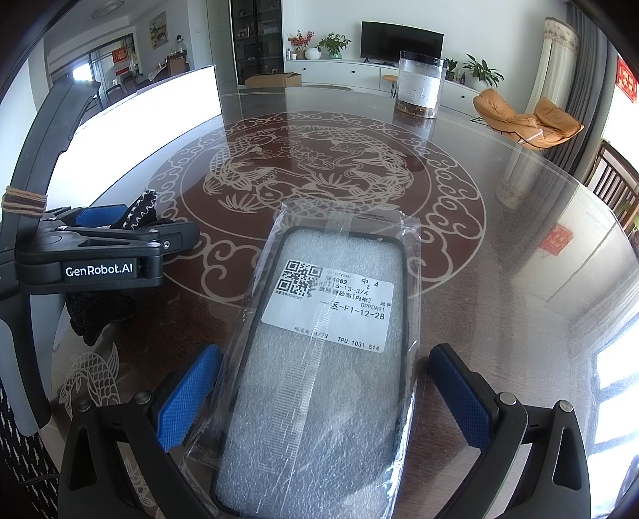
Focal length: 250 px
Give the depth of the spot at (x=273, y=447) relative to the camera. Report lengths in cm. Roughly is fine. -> It's 8 cm away.
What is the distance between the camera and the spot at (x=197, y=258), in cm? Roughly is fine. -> Estimated at 15 cm.
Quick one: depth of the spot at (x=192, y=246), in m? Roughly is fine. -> The depth is 0.15 m.
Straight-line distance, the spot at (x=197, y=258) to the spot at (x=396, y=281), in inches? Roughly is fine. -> Estimated: 5 in.
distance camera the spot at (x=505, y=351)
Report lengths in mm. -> Somewhere near 112 mm.
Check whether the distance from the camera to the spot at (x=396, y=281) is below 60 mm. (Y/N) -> N
